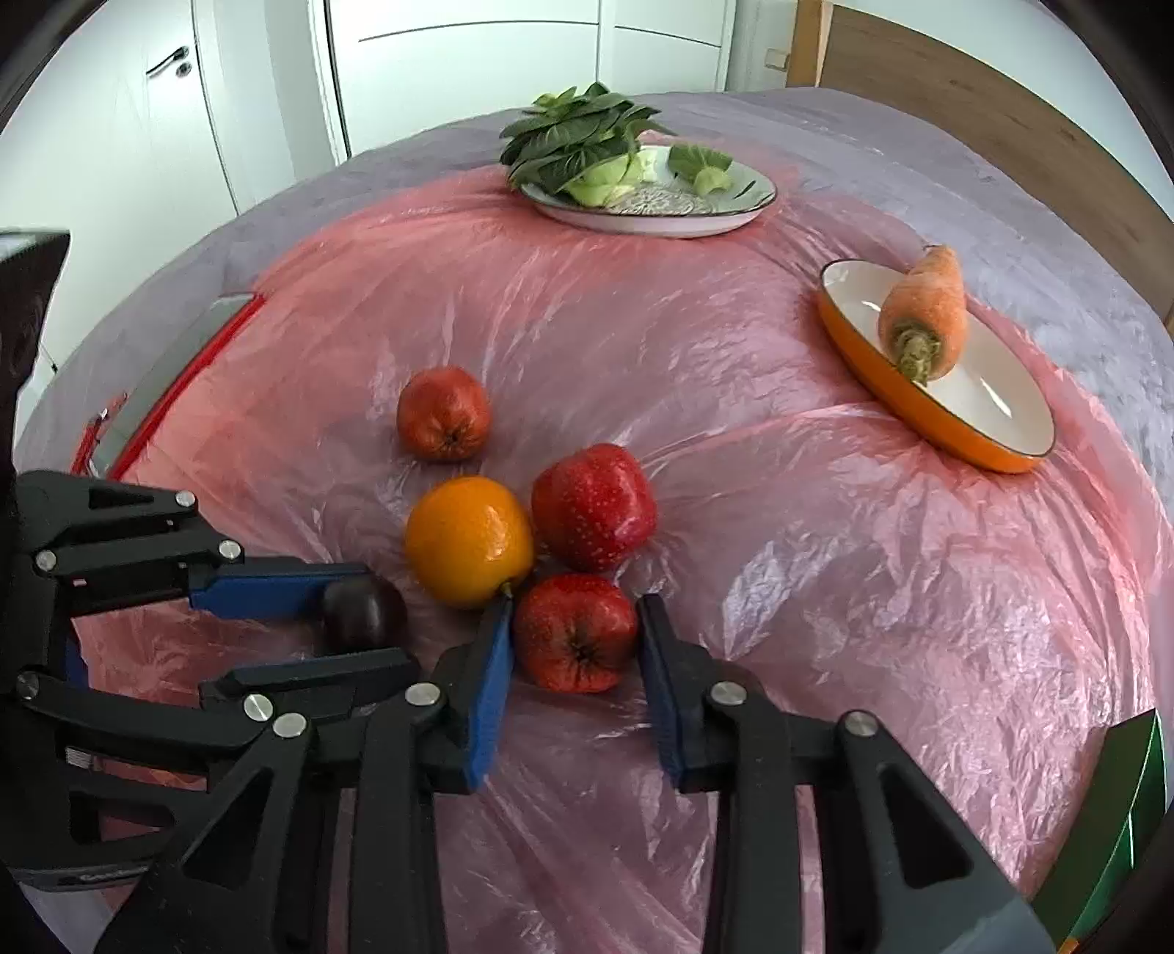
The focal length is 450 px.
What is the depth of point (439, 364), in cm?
16.5
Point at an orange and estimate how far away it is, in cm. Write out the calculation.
Position in the image: (467, 538)
Opposite edges: (435, 487), (499, 589)
Apparent size = √((499 - 435)² + (589 - 487)²) = 120 px
Real size ≈ 3.2 cm
Distance = focal length · real size / apparent size = 450 · 3.2 / 120 = 12.0 cm
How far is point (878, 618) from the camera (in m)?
0.10
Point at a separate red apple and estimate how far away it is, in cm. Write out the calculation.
Position in the image: (593, 505)
Opposite edges: (540, 536), (648, 483)
Apparent size = √((648 - 540)² + (536 - 483)²) = 120 px
Real size ≈ 3.2 cm
Distance = focal length · real size / apparent size = 450 · 3.2 / 120 = 12.0 cm
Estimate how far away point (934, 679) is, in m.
0.09
